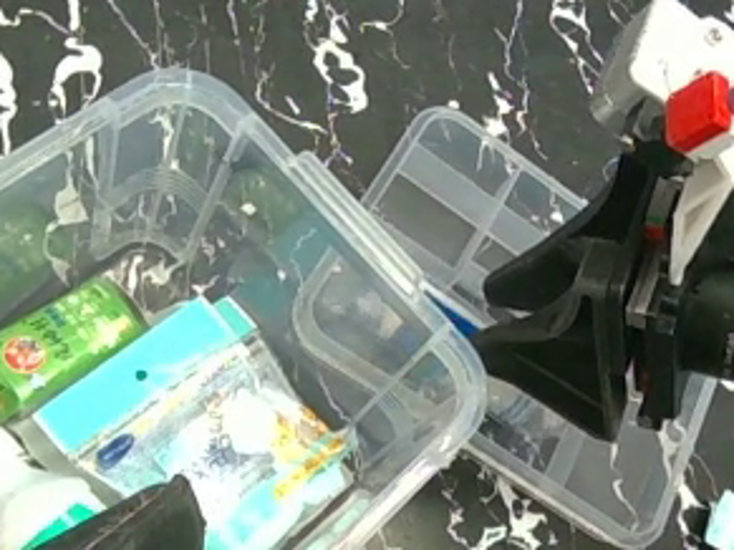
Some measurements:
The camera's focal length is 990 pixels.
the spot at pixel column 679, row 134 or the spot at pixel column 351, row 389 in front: the spot at pixel column 679, row 134
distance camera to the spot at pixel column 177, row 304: 45.1 cm
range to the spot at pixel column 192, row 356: 40.0 cm
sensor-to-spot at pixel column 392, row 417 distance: 39.9 cm
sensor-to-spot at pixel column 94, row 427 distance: 38.3 cm
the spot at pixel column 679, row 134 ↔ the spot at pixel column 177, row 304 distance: 25.0 cm
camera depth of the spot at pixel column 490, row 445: 45.8 cm
